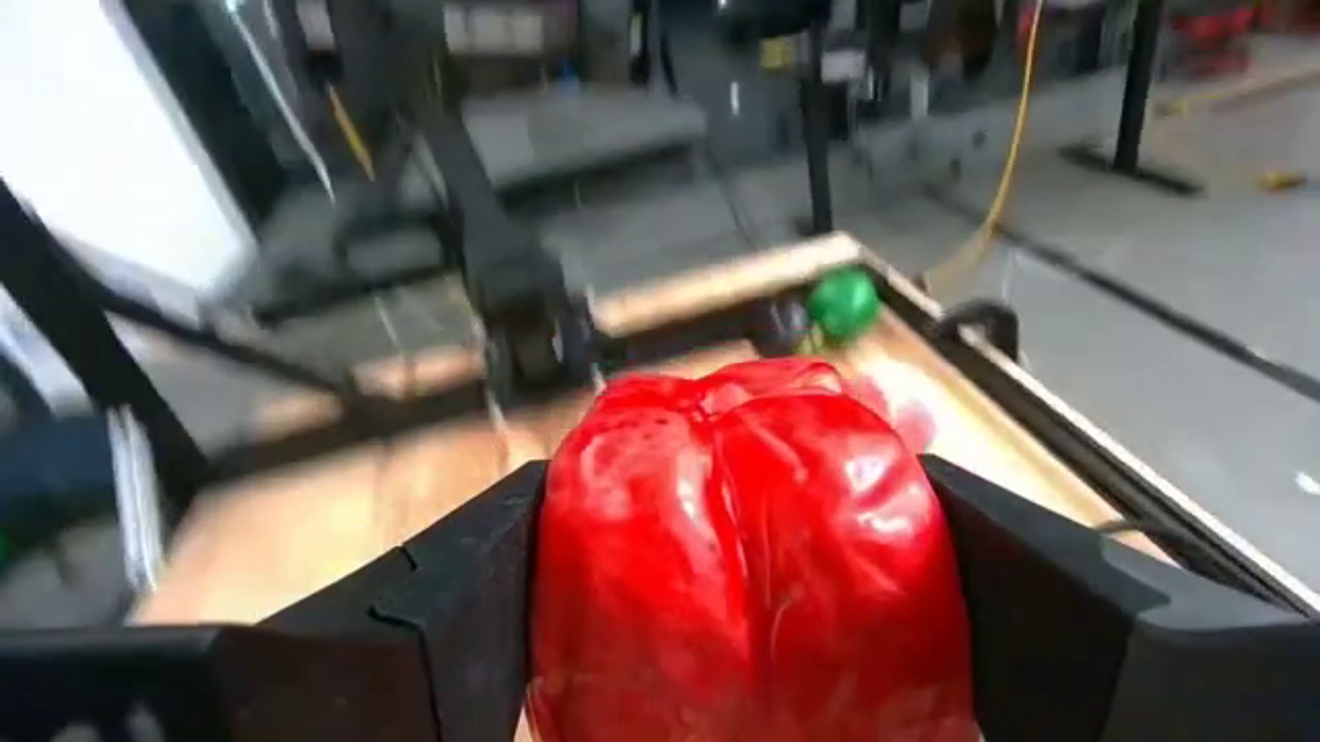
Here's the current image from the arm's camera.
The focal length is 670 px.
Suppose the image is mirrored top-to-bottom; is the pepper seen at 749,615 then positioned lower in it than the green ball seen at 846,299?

no

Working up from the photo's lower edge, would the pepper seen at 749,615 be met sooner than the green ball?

yes

